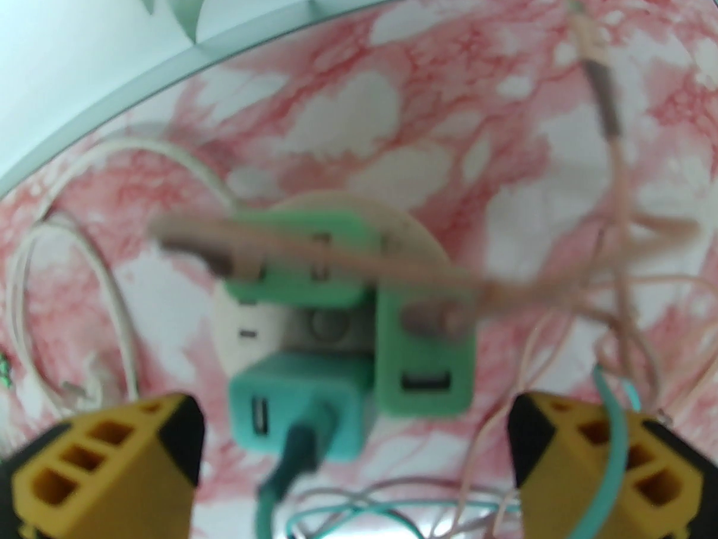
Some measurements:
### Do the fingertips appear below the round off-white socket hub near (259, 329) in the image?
Yes.

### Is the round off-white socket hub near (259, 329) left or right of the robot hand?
The round off-white socket hub near (259, 329)? left.

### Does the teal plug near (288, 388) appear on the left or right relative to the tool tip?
Looks like left.

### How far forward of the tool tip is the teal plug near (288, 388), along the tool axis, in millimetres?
About 11mm, forward only.

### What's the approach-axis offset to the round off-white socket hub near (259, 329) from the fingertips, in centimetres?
It's 5.6cm.

